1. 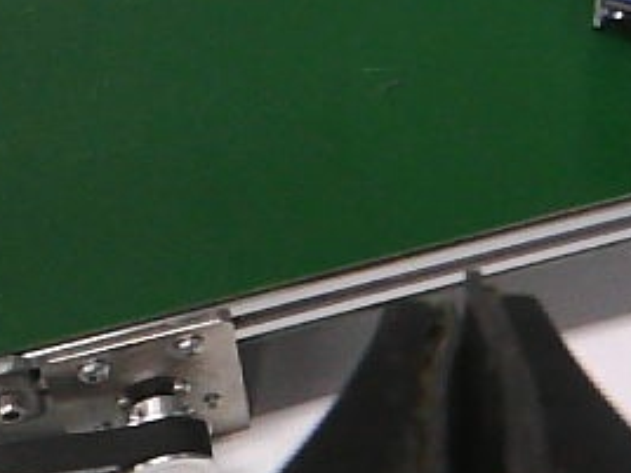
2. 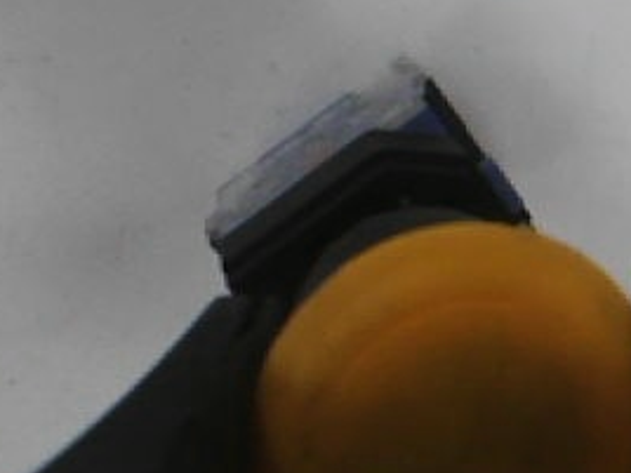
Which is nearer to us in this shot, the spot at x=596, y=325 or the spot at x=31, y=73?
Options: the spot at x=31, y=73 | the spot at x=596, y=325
the spot at x=596, y=325
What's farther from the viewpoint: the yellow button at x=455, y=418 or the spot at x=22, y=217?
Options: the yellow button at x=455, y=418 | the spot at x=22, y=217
the spot at x=22, y=217
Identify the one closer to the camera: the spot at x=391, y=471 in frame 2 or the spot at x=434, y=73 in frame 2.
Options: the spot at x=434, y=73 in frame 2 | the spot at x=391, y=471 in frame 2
the spot at x=391, y=471 in frame 2
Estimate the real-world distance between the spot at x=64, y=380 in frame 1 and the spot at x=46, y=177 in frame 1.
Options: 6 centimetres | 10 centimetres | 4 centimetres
6 centimetres
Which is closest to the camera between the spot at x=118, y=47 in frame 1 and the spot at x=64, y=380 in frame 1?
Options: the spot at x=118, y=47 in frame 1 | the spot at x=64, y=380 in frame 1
the spot at x=64, y=380 in frame 1
